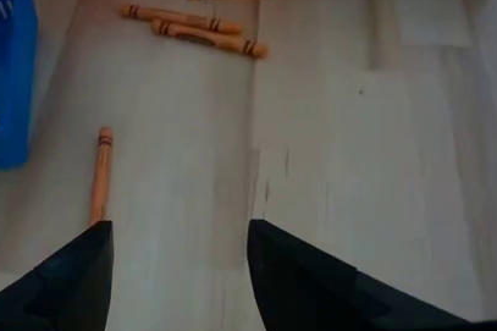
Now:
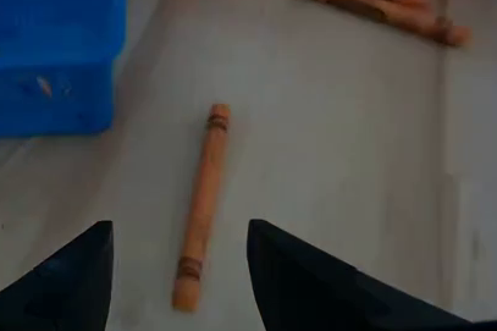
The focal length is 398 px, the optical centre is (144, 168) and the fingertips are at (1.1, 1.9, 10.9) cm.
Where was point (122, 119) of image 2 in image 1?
[41, 148]
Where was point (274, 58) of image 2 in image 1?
[141, 85]
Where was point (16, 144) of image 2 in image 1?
out of view
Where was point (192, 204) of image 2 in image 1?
[91, 199]
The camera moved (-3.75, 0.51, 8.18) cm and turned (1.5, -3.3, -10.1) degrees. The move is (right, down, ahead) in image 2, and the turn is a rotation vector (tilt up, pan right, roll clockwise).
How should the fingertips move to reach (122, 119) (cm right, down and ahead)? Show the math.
Same point in image 1: (41, 148)
Lens distortion: small
Corrected for the turn = (41, 148) rotated by (-1.5, 3.3, 10.1) degrees = (69, 143)
Parallax in x = 69 − 122 = -53 px
Pixels from centre = 69 − 144 = -75 px
Depth = (focal length × move right − pixels from centre × move ahead) / parallax = (398 × (-3.75) − (-75) × 8.18) / (-53) = (-1492.5 − (-613.5)) / (-53) = -879 / (-53) = 16.6 cm
Right of the camera = (x − centre x) × depth / focal length = (122 − 144) × 16.6 / 398 = -0.9 cm
Down from the camera = (y − centre y) × depth / focal length = (119 − 168) × 16.6 / 398 = -2.0 cm
Offset = (right, down, depth) − fingertips = (-0.9, -2.0, 16.6) − (1.1, 1.9, 10.9) = (-2.0, -3.9, 5.7) cm
If I closed now, would that point be between the fingertips? no
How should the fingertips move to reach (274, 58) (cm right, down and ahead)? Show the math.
Same point in image 1: (141, 85)
Lens distortion: small
Corrected for the turn = (141, 85) rotated by (-1.5, 3.3, 10.1) degrees = (177, 98)
Parallax in x = 177 − 274 = -97 px
Pixels from centre = 177 − 144 = 33 px
Depth = (focal length × move right − pixels from centre × move ahead) / parallax = (398 × (-3.75) − 33 × 8.18) / (-97) = (-1492.5 − 269.94) / (-97) = -1762.44 / (-97) = 18.2 cm
Right of the camera = (x − centre x) × depth / focal length = (274 − 144) × 18.2 / 398 = 5.9 cm
Down from the camera = (y − centre y) × depth / focal length = (58 − 168) × 18.2 / 398 = -5.0 cm
Offset = (right, down, depth) − fingertips = (5.9, -5.0, 18.2) − (1.1, 1.9, 10.9) = (4.8, -6.9, 7.3) cm
If I closed now, would that point be between the fingertips? no
